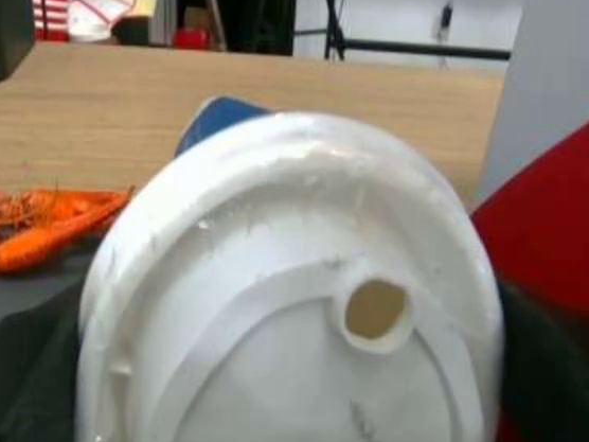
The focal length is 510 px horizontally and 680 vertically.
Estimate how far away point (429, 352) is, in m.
0.10
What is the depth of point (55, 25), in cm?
81.6
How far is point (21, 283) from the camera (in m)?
0.21
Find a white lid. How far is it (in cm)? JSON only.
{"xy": [290, 308], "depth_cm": 9.3}
